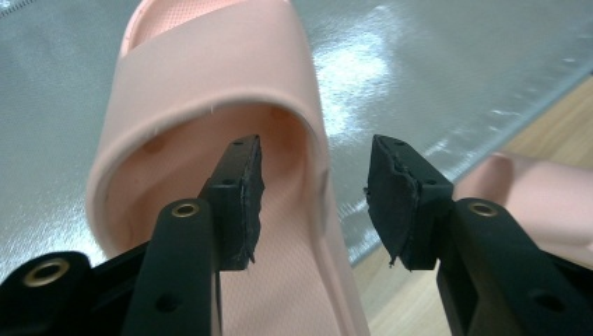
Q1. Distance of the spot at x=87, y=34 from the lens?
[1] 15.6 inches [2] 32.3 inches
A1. 1

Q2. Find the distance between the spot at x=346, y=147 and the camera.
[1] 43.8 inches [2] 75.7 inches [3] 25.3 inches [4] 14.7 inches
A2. 4

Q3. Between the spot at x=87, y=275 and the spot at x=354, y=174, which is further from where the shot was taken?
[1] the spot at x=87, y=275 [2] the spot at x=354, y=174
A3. 2

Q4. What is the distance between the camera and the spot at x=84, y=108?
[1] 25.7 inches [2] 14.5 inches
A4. 2

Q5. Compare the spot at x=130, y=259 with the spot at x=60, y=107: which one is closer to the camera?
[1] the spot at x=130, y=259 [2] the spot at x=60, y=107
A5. 1

